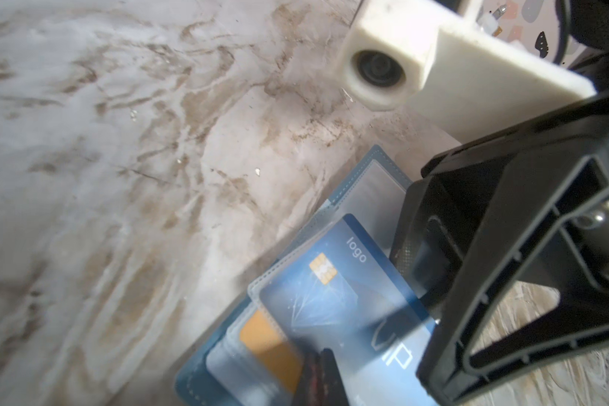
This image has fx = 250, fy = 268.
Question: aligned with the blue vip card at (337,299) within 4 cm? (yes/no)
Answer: yes

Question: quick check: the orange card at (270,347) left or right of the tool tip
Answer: left

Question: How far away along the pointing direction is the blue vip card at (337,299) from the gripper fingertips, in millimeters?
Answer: around 14 mm

